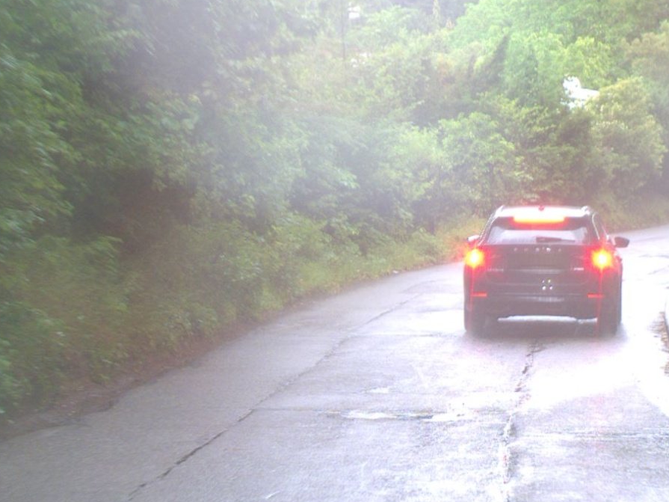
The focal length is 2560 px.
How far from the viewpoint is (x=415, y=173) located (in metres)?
49.7

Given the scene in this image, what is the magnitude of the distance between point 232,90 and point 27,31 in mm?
4572

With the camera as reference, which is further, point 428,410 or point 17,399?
point 428,410

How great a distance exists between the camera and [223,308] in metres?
27.4

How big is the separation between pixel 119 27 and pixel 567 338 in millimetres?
7453

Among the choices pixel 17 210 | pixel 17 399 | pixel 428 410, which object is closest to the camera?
pixel 17 399

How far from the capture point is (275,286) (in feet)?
104

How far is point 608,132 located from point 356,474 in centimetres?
4880

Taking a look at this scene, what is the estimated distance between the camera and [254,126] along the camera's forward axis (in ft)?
92.1

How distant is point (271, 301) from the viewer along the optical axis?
3217cm

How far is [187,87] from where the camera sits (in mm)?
25383

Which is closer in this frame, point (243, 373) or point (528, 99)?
point (243, 373)

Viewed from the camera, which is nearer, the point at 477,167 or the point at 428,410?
the point at 428,410

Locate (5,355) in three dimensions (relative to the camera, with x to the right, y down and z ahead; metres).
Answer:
(-2.19, 0.70, 17.24)

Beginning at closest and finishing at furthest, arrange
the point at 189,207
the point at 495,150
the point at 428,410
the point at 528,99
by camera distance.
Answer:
the point at 428,410, the point at 189,207, the point at 495,150, the point at 528,99

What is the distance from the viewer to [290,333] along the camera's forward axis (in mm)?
29131

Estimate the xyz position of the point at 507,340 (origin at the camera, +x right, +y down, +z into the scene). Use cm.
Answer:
(190, 97, 2803)

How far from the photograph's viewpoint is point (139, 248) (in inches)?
1034

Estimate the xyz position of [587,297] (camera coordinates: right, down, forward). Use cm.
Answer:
(275, 50, 2779)

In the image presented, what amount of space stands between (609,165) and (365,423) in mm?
45329

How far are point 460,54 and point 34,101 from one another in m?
46.3

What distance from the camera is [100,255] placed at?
2206 cm

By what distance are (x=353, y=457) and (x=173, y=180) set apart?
1137cm
